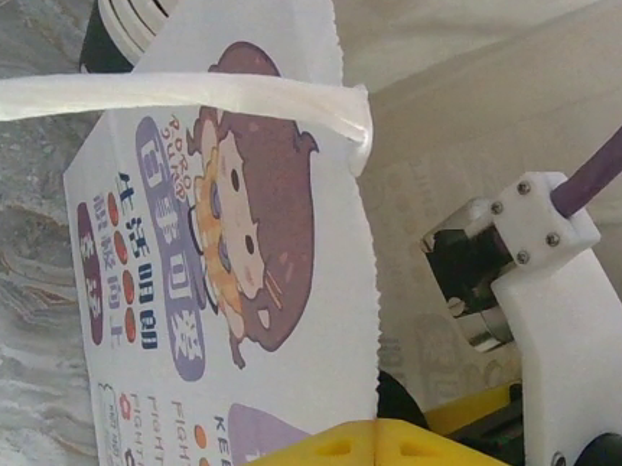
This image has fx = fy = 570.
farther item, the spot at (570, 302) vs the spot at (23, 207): spot at (23, 207)
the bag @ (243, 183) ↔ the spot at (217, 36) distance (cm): 3.6
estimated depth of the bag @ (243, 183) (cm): 13.5
